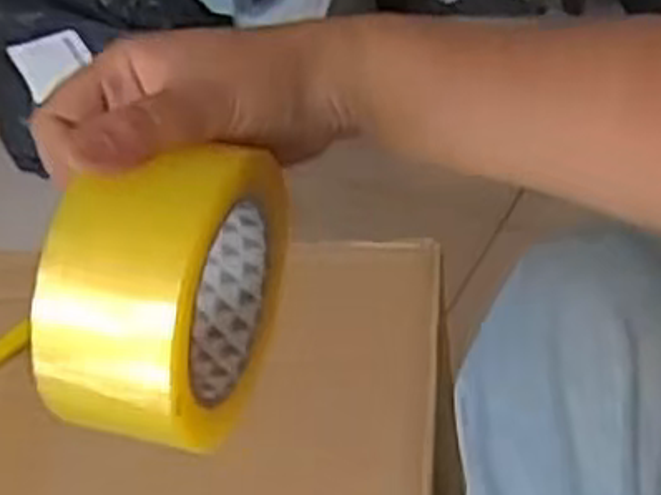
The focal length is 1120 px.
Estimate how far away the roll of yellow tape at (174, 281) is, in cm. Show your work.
Edge pixels: (190, 150), (190, 453)
Actual span ≈ 11.2 cm
Apparent span = 453 - 150 = 303 px
Depth = focal length · actual span / apparent span = 1120 · 11.2 / 303 = 41.4 cm
